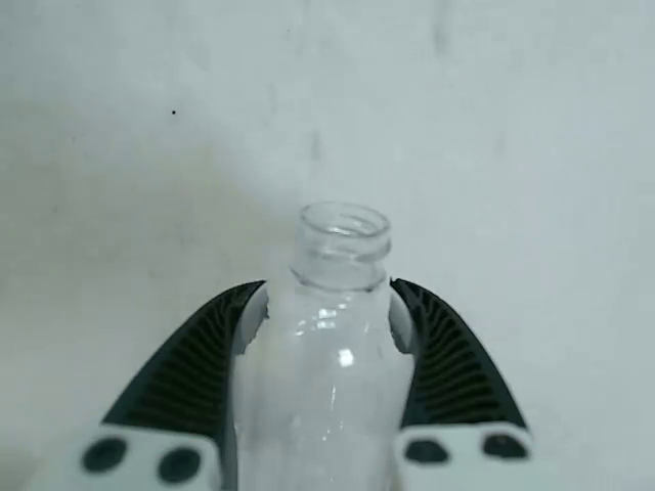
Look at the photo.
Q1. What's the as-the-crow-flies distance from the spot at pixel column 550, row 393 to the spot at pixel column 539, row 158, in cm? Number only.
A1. 9.1

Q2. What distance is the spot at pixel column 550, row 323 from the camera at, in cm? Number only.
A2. 17.1

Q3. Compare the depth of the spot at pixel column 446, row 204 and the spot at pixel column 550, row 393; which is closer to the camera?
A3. spot at pixel column 446, row 204

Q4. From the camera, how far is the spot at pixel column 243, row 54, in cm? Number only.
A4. 13.9

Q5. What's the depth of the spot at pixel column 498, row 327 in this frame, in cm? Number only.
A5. 16.9

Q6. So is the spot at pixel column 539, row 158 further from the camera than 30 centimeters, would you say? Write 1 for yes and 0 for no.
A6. 0

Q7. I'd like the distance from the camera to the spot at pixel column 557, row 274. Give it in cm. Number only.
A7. 16.6

